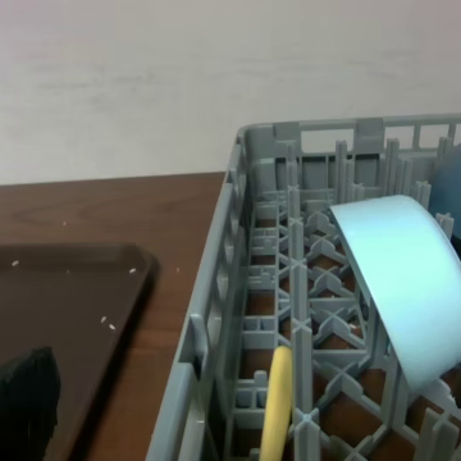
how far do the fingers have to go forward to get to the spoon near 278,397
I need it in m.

Approximately 0.109m.

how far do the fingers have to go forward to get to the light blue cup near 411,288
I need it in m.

Approximately 0.096m.

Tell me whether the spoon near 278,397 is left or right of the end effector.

Right.

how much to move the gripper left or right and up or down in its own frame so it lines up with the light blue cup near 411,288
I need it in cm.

Right: 7.4cm / down: 3.6cm.

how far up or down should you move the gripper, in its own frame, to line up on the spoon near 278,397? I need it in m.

Down: 0.121m.

